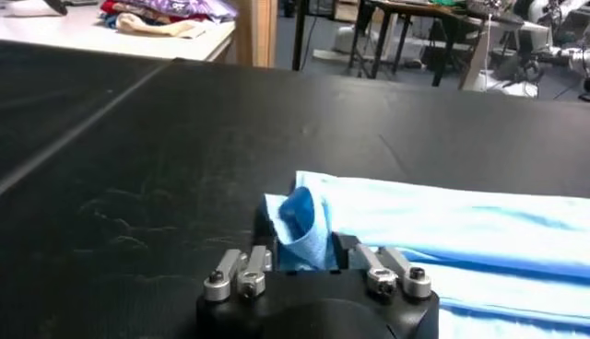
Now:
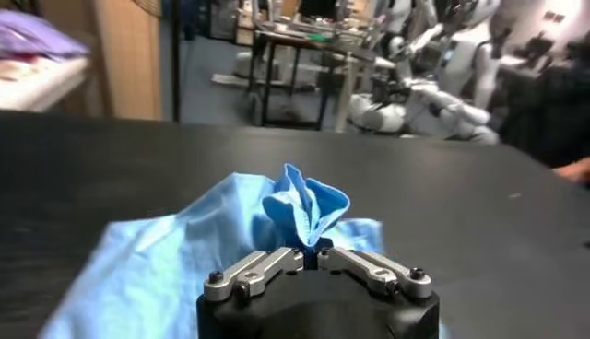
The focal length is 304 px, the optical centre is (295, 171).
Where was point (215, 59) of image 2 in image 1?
[314, 35]
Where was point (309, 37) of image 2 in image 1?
[432, 2]
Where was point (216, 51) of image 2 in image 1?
[315, 27]
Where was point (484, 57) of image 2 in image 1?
out of view
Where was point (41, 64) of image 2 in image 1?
[206, 25]
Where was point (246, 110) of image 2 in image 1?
hidden
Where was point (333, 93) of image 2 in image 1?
[445, 70]
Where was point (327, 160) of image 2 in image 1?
[522, 123]
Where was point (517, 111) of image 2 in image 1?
out of view
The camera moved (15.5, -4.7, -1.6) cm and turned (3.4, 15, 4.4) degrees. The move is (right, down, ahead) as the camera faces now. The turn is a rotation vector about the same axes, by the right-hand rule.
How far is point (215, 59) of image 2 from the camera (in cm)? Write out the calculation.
Match in image 1: (314, 35)
Lens distortion: small
Without the rotation = (314, 35) rotated by (-3.4, -15, -4.4) degrees = (224, 55)
Disparity in x = 224 − 215 = 9 px, too small to triangulate
Estimated depth ≈ 430.3 cm
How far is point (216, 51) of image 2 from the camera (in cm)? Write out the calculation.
Match in image 1: (315, 27)
Lens distortion: small
Without the rotation = (315, 27) rotated by (-3.4, -15, -4.4) degrees = (225, 48)
Disparity in x = 225 − 216 = 9 px, too small to triangulate
Estimated depth ≈ 476.2 cm
